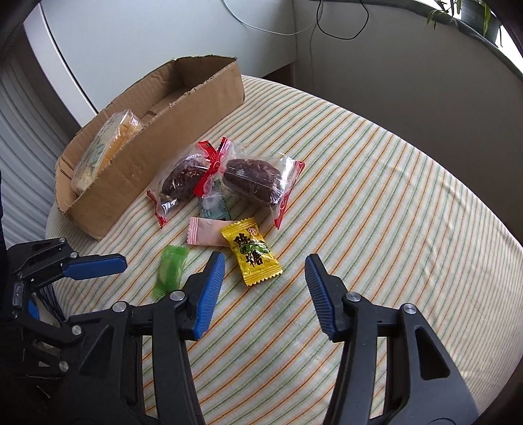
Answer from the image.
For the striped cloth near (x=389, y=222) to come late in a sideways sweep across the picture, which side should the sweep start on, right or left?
left
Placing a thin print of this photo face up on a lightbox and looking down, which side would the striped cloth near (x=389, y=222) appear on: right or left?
right
